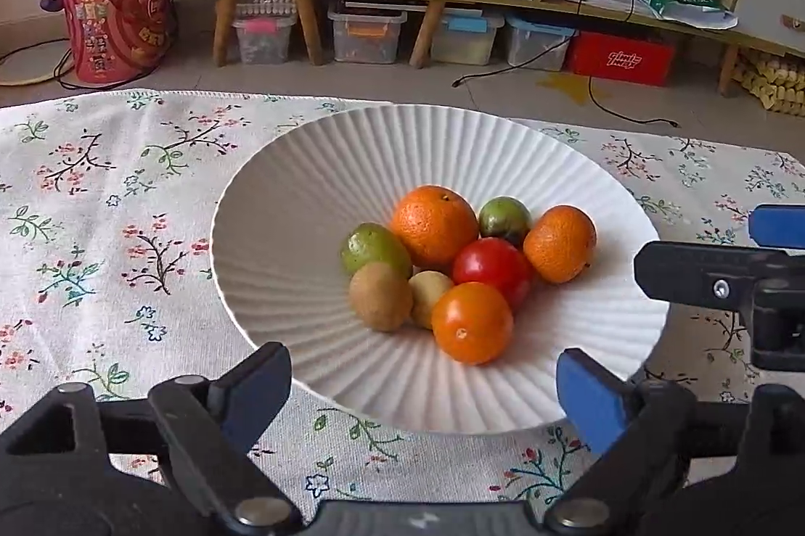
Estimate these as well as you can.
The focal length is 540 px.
Side to side, the width of the smooth orange tomato at [470, 318] is about 1.3 in.
As for the red bucket at [115, 3] and the red tomato at [491, 262], the farther away is the red bucket.
